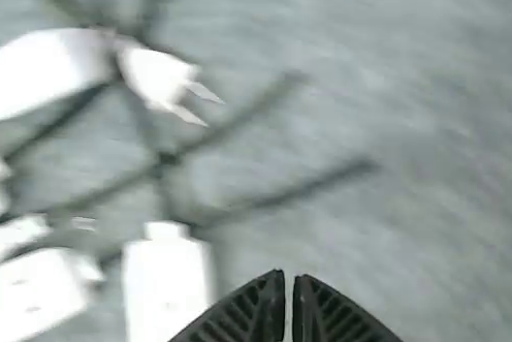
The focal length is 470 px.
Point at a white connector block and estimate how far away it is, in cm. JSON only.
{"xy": [167, 266], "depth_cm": 20.5}
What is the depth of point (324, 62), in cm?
21.1
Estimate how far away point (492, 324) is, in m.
0.209
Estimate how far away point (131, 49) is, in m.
0.209
